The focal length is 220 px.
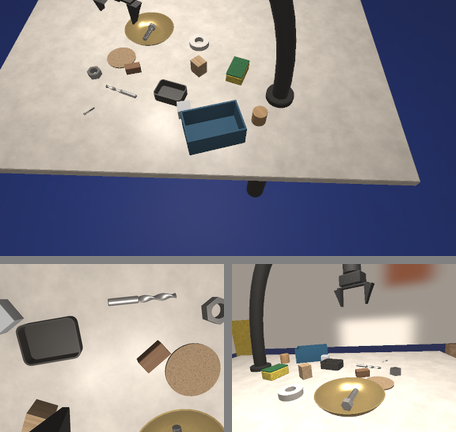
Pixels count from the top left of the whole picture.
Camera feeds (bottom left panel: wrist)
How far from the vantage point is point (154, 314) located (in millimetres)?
362

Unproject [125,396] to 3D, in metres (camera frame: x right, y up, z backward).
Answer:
(0.025, -0.089, -0.394)

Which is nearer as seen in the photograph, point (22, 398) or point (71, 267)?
point (71, 267)

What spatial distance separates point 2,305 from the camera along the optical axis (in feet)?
1.05

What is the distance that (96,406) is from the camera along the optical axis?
1.305ft

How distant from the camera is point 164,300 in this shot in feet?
1.17

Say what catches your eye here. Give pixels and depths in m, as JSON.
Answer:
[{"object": "nut", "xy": [208, 309], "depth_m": 0.341}, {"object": "tray", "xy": [49, 340], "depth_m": 0.366}, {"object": "block", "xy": [153, 356], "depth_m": 0.351}, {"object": "coaster", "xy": [192, 369], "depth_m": 0.381}]

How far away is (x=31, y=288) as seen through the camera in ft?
1.15

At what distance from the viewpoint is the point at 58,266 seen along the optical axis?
34.2 centimetres

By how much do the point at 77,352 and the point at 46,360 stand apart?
0.172 ft

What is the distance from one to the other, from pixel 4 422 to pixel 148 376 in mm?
278

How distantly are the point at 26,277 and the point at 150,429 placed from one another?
1.107ft

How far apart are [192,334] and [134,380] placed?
5.03 inches

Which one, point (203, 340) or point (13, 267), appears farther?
point (203, 340)

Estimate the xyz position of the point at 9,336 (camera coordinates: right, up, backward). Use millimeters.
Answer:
(-173, 20, -366)

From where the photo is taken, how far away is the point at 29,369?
379 millimetres

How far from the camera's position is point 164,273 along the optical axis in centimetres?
34.7

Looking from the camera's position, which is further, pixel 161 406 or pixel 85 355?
pixel 161 406
